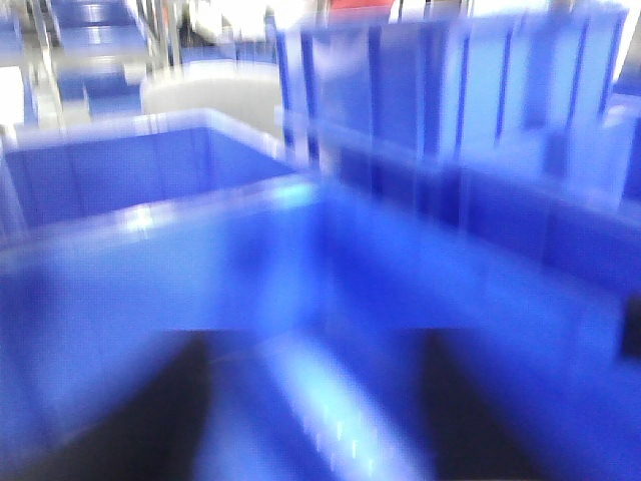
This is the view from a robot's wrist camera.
Determine whether the blue bin @ <151, 170> or the surface at <577, 64> is closer to the camera. Tell me briefly. Answer: The surface at <577, 64>.
Which object lies further away from the lens, the surface at <21, 272> or the surface at <516, 291>? Tell me briefly. Answer: The surface at <21, 272> sits farther back.
What's the difference between how far the surface at <282, 316> is and how far the surface at <154, 296> is from the camera, in centimeters? Tell me briefly. Answer: Approximately 8.7 centimeters.
What depth would a depth sensor at the camera report for the surface at <544, 20>, in centimeters? Tell me briefly. Answer: Estimated at 59.2 centimeters.
In this picture, how far from the camera is the surface at <171, 458>, in centimeters? Tell me briefly. Answer: About 8.4 centimeters.
Measure the straight-line distance from the surface at <21, 272> to the blue bin @ <151, 170>. Answer in centimeters. Tell me briefly. Answer: Around 47.5 centimeters.
